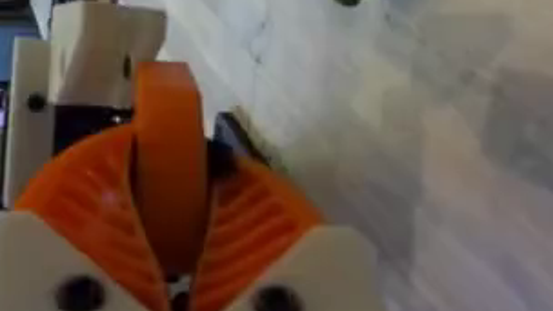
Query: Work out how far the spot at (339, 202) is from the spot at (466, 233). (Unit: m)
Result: 0.105 metres
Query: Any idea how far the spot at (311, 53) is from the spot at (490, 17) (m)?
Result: 0.150 metres
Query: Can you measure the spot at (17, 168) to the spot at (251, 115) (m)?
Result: 0.272 metres
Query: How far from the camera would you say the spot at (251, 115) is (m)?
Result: 0.518 metres
